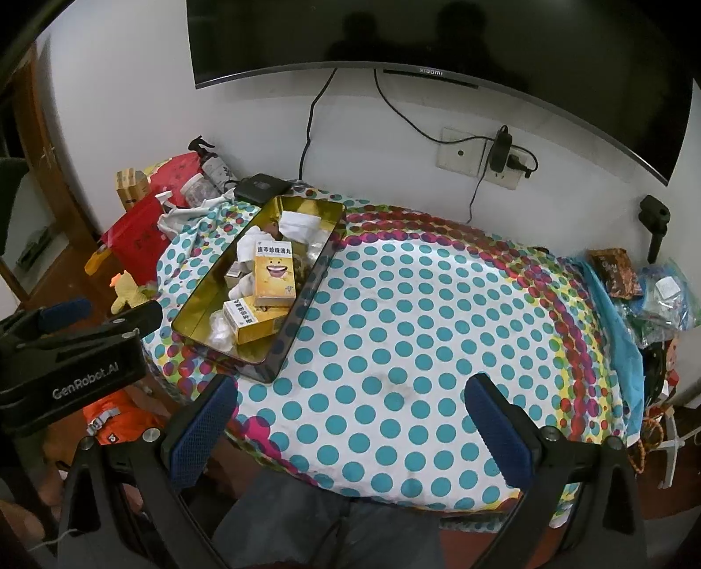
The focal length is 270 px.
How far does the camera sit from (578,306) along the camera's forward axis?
15.80 inches

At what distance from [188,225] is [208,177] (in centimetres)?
15.1

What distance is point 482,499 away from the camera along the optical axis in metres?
0.211

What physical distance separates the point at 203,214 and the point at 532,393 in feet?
2.425

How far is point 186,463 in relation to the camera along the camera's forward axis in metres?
0.061

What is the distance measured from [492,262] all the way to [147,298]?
77.6 cm

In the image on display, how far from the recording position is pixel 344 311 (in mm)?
395

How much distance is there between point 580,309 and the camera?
1.298 ft

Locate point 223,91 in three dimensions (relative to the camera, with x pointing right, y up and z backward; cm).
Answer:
(-31.0, 47.8, -48.8)

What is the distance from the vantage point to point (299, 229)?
1.355ft

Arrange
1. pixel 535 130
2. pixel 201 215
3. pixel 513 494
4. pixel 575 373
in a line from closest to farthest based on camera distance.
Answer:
pixel 513 494 < pixel 575 373 < pixel 535 130 < pixel 201 215

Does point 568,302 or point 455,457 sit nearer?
point 455,457

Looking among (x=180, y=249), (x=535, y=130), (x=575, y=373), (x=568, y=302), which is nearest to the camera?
(x=575, y=373)

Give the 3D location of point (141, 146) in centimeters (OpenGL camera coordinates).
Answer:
(-77.1, 52.4, -68.4)

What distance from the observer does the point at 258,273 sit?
0.324 meters

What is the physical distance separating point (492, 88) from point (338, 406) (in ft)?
1.584

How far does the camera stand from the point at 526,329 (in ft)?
1.217

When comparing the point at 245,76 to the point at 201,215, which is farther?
the point at 201,215

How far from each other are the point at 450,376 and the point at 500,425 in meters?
0.273

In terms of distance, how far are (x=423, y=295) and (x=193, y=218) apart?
0.541 metres

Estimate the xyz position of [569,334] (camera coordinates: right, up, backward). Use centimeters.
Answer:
(38.8, -8.3, -35.9)

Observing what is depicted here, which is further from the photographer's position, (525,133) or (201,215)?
(201,215)

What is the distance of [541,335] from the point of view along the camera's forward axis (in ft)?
1.186
